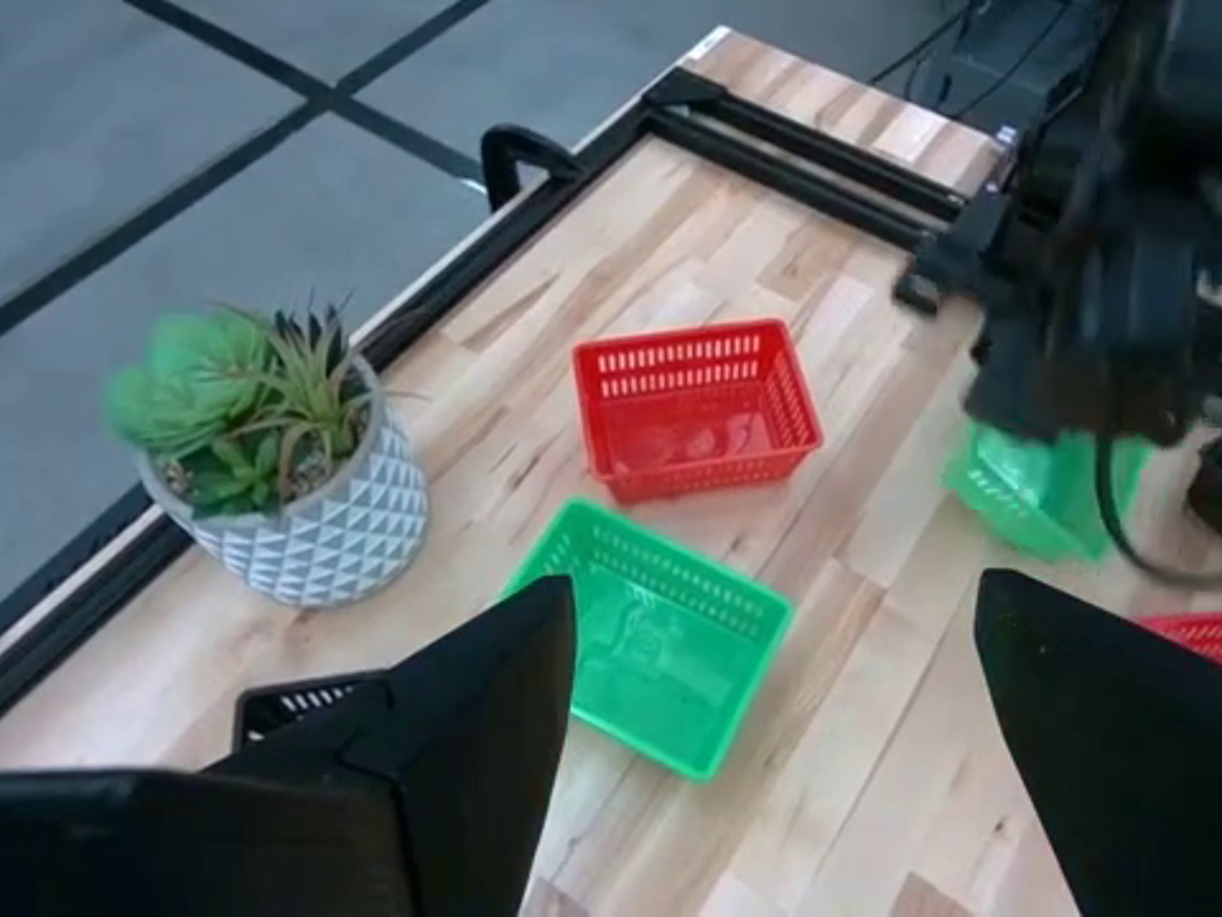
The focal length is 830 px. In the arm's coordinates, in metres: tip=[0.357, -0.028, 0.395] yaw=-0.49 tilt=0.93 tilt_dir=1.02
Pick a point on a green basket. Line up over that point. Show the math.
Green basket: pixel (683, 625)
Spot straight below the gripper: (664, 910)
Error right in the image ~ 0.009 m
Error up in the image ~ 0.162 m
Image right, in the arm's axes = (cos(yaw), sin(yaw)) = (cos(-0.49), sin(-0.49)) = (0.882, -0.471)
Image up, in the arm's axes = (-sin(yaw), cos(yaw)) = (0.471, 0.882)
Move = error right * image right + error up * image up = 0.009 * (0.882, -0.471) + 0.162 * (0.471, 0.882) = (0.084, 0.139) m
Target = tip + move = (0.357, -0.028) + (0.084, 0.139) = (0.441, 0.111) m
Distance to move = sqrt(0.084**2 + 0.139**2) = 0.162 m
Already lined up (within 0.02 m)? 0.162 >= 0.02, so no
